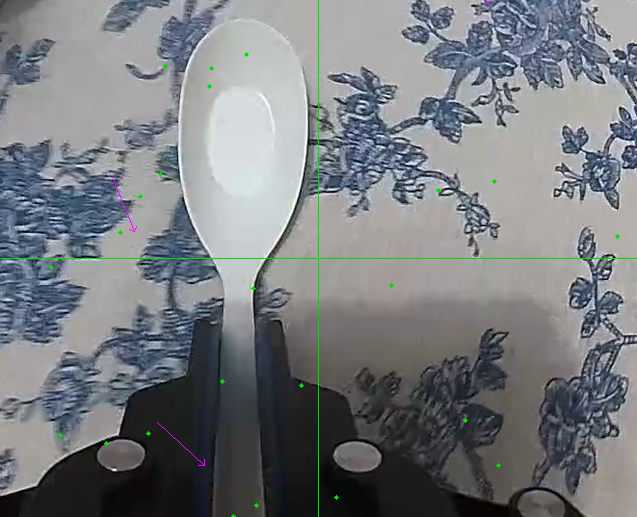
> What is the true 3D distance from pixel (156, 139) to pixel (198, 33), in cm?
4.1 centimetres
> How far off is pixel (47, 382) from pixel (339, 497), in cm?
8.0 centimetres
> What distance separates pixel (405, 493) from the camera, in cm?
7.7 centimetres
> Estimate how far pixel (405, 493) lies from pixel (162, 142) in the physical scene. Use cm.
11.3 centimetres
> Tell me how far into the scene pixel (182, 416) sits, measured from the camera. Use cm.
9.1 centimetres
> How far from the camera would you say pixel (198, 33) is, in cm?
17.0 centimetres
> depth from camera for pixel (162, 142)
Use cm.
15.4 centimetres
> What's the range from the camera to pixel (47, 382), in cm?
12.6 centimetres
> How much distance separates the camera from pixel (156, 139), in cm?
15.4 centimetres
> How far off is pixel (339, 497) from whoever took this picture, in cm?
8.0 centimetres
